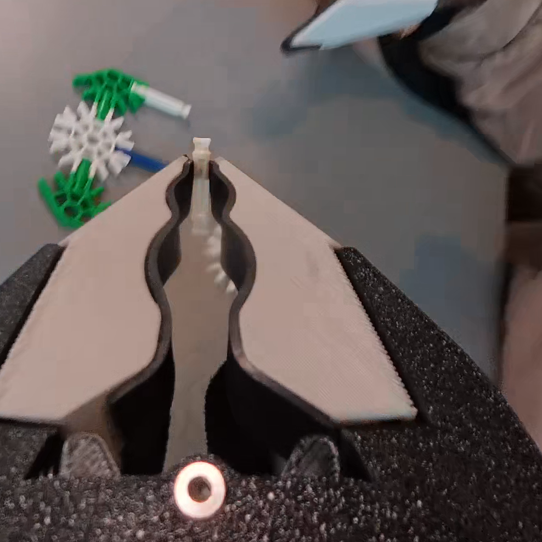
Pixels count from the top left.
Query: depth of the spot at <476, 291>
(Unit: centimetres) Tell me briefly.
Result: It's 33.4 centimeters away.
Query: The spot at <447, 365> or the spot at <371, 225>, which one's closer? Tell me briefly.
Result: The spot at <447, 365> is closer.
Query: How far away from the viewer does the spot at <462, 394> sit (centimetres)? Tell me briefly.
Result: Estimated at 7.6 centimeters.
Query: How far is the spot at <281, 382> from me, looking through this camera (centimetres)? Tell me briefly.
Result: Roughly 7.3 centimeters.
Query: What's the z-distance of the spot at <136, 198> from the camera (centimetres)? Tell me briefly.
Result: Maybe 10.7 centimeters.
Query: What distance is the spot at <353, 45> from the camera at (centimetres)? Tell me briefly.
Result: Roughly 33.0 centimeters from the viewpoint.
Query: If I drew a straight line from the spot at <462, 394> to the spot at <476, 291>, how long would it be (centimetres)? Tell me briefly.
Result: Close to 28.0 centimeters.
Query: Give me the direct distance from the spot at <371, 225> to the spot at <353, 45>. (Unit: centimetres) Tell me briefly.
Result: 14.8 centimeters
